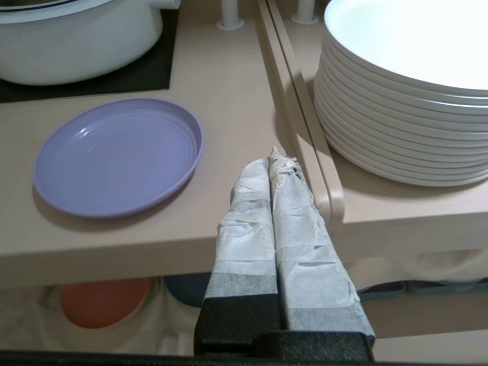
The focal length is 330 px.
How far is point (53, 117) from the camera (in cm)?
45.8
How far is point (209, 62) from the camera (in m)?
0.54
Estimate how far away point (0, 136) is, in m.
0.44
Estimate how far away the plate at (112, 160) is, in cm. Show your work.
True span ≈ 19.1 cm
Edges: (33, 180), (202, 138)
Apparent span = √((202 − 33)² + (180 − 138)²) = 174 px
Depth = focal length × true span / apparent span = 330 × 19.1 / 174 = 36.2 cm
